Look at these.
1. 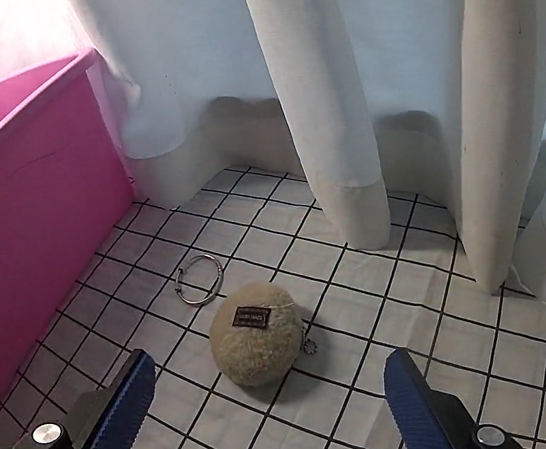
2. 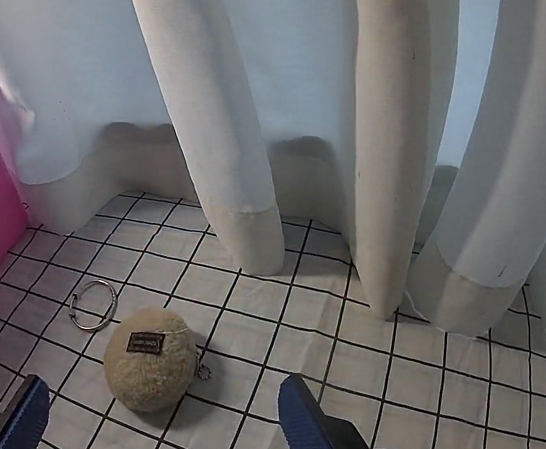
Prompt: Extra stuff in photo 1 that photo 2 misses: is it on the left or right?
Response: left

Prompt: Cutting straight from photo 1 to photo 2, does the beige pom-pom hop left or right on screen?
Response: left

